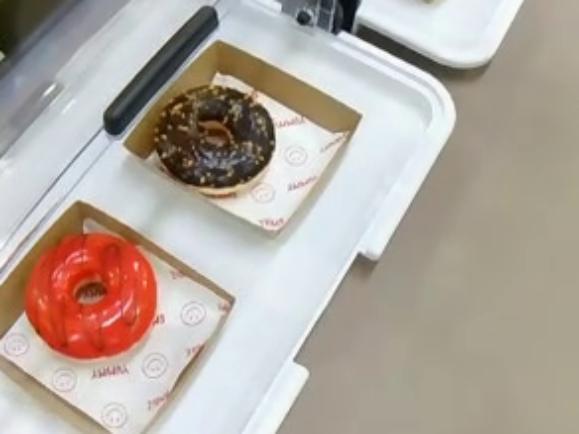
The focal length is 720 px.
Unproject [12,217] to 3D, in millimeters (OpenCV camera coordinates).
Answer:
(-132, -1, 327)

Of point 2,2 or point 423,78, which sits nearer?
point 423,78

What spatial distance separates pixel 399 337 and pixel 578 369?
0.14 meters

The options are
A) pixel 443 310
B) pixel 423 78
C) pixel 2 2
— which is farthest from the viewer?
pixel 2 2

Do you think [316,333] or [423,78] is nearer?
[316,333]

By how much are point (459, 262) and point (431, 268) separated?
0.079ft

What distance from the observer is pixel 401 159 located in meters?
0.58

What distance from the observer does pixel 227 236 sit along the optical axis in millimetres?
535

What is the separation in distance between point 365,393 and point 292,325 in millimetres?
71

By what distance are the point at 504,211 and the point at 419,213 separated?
0.243 feet

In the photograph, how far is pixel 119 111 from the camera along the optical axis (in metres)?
0.34

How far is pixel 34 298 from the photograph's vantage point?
0.47 m

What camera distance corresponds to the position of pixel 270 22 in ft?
2.05

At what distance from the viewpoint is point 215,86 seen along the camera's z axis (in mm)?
563

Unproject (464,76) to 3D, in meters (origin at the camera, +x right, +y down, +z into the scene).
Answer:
(0.160, -0.130, 0.638)

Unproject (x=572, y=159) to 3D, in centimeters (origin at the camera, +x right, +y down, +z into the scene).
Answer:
(25.1, -5.3, 60.7)

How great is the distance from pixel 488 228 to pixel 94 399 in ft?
1.09

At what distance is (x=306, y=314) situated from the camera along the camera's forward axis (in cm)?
50.9

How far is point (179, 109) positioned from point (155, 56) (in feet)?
0.61

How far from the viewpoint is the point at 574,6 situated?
2.307 feet

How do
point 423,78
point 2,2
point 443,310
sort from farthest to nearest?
1. point 2,2
2. point 423,78
3. point 443,310

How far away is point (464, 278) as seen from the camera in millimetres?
544

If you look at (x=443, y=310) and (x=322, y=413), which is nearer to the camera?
(x=322, y=413)
